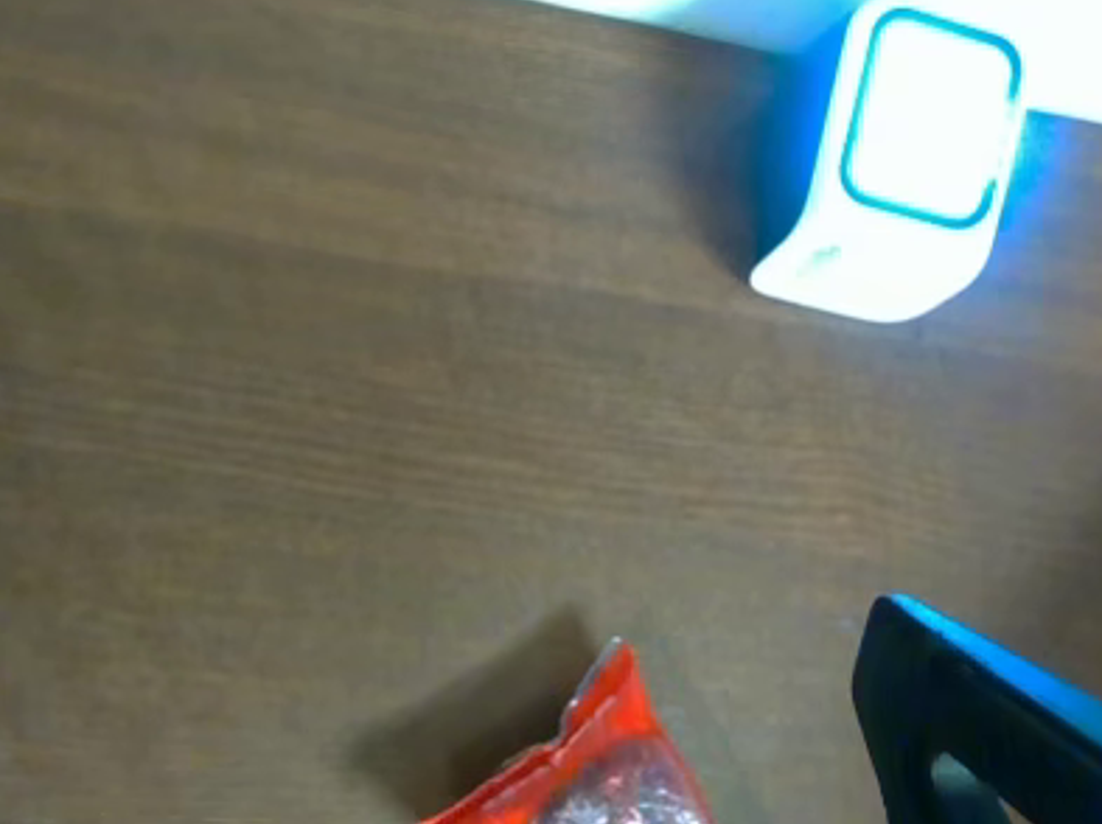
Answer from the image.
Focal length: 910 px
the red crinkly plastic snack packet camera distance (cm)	33
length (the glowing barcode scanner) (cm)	14
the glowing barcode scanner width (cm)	9
